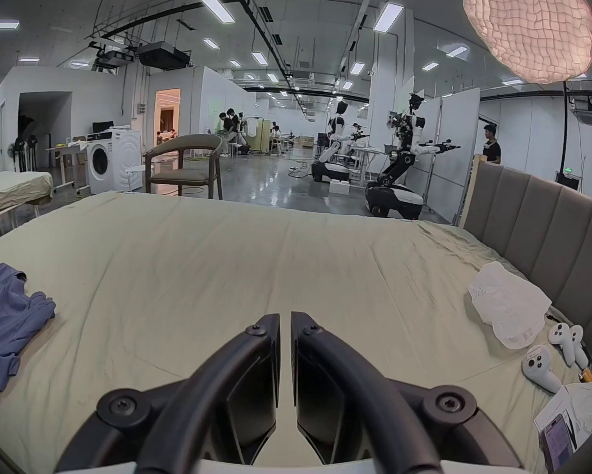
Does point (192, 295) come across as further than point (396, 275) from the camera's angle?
No

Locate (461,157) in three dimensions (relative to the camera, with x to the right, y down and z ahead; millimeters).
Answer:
(2055, -925, 2142)

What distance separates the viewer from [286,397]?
249mm

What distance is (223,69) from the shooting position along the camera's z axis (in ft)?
20.539

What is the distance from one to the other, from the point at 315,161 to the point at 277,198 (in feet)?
5.069

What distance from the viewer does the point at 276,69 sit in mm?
6383

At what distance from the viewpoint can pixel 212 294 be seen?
414mm

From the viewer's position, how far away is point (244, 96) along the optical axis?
6.762 metres

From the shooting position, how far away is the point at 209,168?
1.503 meters

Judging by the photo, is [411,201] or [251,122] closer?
[411,201]

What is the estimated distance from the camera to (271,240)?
65.7cm

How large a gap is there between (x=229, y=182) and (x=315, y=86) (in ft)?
18.689

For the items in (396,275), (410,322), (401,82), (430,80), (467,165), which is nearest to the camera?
(410,322)

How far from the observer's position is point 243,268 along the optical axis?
20.04 inches

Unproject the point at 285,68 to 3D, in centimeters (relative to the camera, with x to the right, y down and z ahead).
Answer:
(-35.6, -601.9, 646.2)

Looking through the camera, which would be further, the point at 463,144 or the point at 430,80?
the point at 430,80

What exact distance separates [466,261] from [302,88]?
8.132m

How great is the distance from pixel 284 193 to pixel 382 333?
2.956 metres

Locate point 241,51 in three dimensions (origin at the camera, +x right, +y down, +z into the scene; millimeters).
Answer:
(-1851, -6307, 5668)

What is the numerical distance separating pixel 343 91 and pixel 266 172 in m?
4.751

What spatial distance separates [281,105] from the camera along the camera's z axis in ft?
22.179

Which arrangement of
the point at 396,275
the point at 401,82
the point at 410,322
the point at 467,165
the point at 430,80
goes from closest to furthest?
the point at 410,322
the point at 396,275
the point at 467,165
the point at 401,82
the point at 430,80

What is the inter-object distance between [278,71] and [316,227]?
812.6cm
